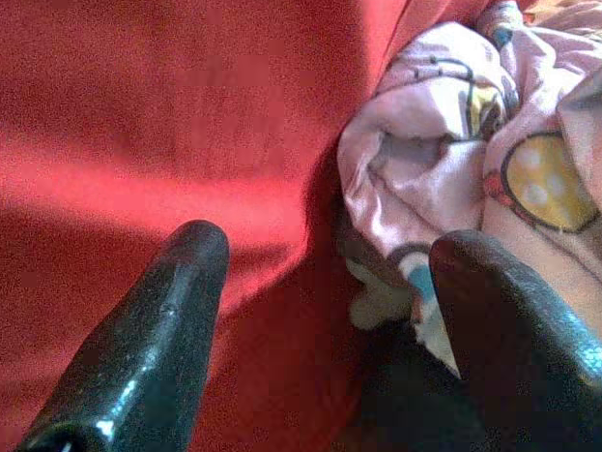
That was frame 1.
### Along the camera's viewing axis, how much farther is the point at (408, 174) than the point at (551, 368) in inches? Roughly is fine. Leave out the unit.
9

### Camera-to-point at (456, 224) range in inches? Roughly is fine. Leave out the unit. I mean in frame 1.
11

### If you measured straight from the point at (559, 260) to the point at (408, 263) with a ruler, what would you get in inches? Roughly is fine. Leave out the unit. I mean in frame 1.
4

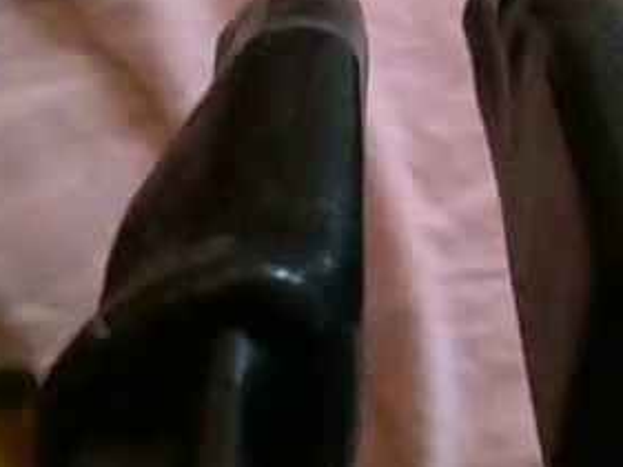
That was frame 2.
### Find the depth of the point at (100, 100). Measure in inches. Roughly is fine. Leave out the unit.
8

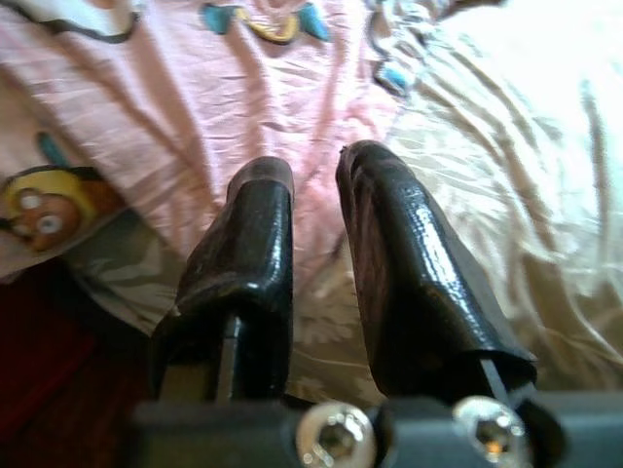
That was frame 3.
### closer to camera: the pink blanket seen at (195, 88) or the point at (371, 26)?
pink blanket seen at (195, 88)

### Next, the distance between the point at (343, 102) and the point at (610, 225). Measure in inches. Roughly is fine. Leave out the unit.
11

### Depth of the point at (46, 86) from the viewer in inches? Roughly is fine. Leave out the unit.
11

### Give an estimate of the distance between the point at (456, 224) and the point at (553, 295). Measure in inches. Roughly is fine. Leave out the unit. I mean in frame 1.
8

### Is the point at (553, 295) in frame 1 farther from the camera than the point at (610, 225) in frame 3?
No

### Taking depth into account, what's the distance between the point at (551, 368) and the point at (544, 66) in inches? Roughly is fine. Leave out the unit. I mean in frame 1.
13

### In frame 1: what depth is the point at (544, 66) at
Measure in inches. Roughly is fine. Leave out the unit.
13

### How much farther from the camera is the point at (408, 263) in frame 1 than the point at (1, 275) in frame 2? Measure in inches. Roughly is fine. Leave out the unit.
3

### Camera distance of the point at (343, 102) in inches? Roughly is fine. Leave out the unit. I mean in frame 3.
16

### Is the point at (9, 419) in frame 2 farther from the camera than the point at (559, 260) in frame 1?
No

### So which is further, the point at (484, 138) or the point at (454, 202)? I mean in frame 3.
point at (484, 138)

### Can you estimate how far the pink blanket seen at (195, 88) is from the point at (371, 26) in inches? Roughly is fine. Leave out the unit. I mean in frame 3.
10

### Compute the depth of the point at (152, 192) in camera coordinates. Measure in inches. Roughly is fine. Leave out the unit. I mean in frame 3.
12

